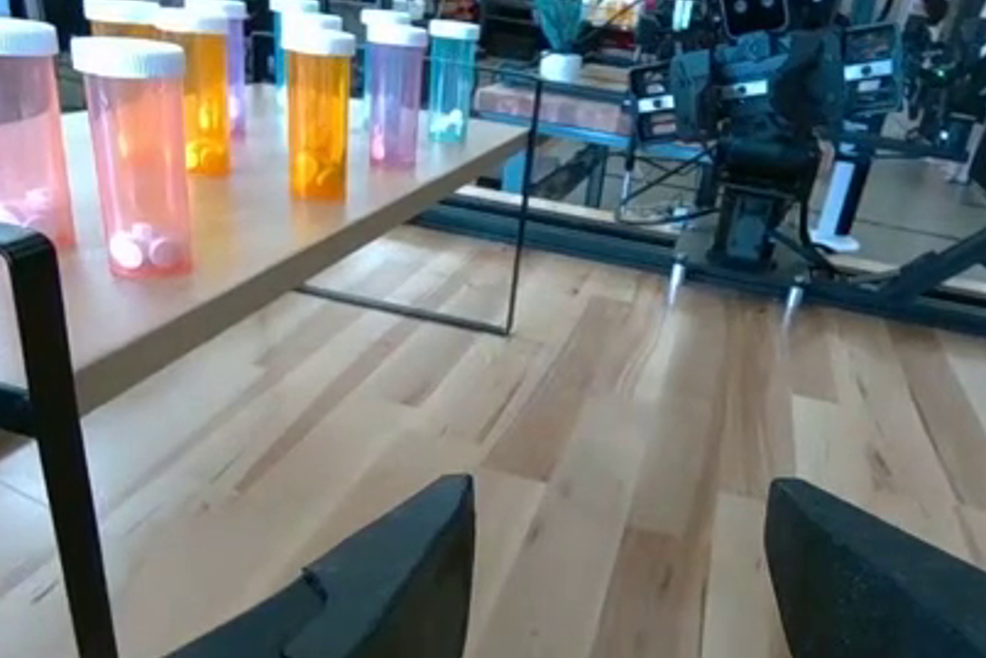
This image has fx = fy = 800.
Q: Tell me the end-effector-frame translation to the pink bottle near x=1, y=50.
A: left by 6.1 inches; up by 2.6 inches; forward by 4.7 inches
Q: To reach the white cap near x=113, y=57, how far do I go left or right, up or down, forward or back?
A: left by 5.0 inches; up by 2.5 inches; forward by 4.8 inches
